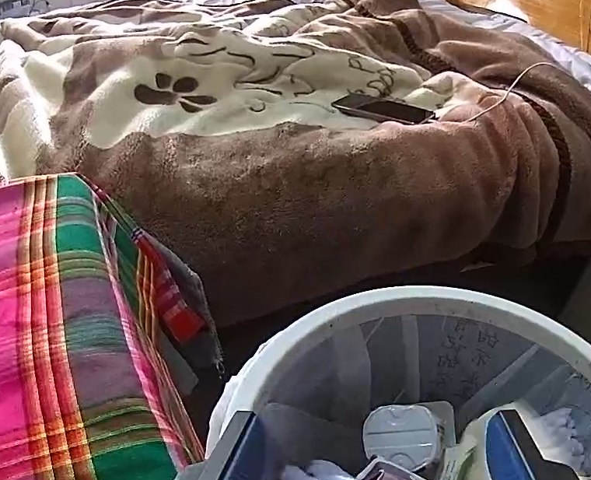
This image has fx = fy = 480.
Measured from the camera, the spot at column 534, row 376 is 27.5cm away.
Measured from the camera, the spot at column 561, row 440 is 23.3cm away.
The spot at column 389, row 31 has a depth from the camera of 110.2cm.
